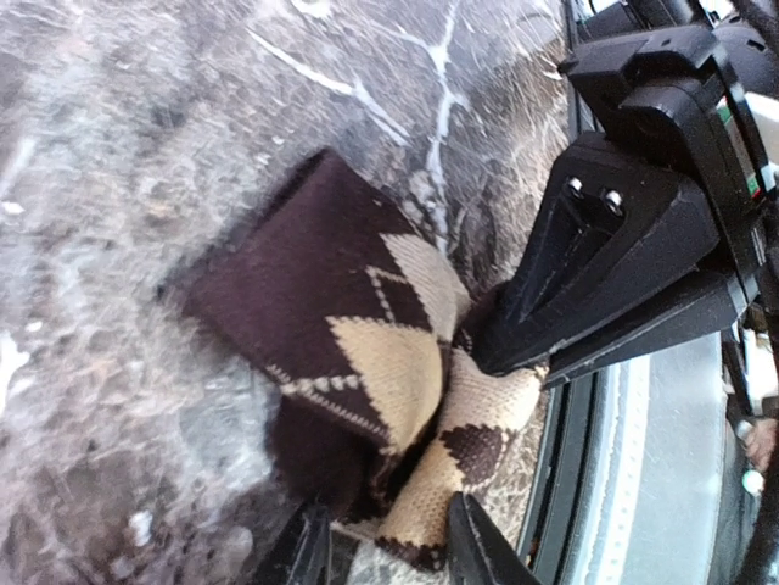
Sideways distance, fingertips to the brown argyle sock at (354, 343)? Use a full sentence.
Lining my fingers up with the brown argyle sock at (354, 343) takes a sideways move of 0.008 m to the left.
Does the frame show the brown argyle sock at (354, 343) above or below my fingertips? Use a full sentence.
The brown argyle sock at (354, 343) appears above the fingertips in the frame.
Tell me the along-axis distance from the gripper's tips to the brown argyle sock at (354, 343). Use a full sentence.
The fingertips would draw level with the brown argyle sock at (354, 343) after a forward move of 0.017 m.
